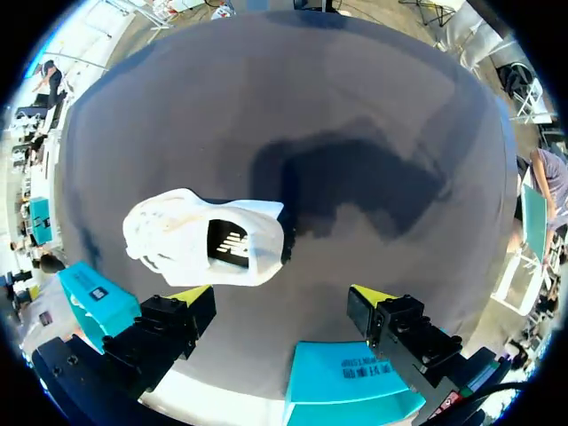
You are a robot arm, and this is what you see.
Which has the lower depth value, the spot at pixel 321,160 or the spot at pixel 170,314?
spot at pixel 170,314

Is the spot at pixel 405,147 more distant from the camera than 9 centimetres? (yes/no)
yes

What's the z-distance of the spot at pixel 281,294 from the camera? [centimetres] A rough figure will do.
29

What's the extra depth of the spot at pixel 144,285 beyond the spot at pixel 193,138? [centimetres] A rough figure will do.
7

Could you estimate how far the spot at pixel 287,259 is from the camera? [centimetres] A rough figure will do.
27

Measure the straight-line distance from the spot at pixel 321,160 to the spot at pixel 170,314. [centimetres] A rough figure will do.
24

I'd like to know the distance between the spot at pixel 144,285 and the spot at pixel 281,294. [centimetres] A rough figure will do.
32

